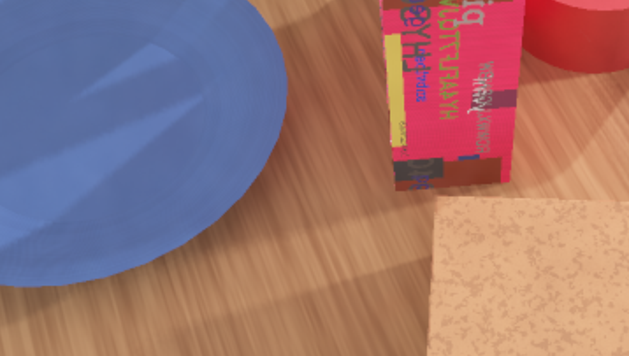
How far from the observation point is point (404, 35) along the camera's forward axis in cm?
43.2

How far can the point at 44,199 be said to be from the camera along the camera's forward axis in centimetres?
53.8

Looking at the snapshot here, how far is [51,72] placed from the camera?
0.584 meters

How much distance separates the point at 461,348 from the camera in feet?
1.377

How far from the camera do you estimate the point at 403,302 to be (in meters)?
0.490
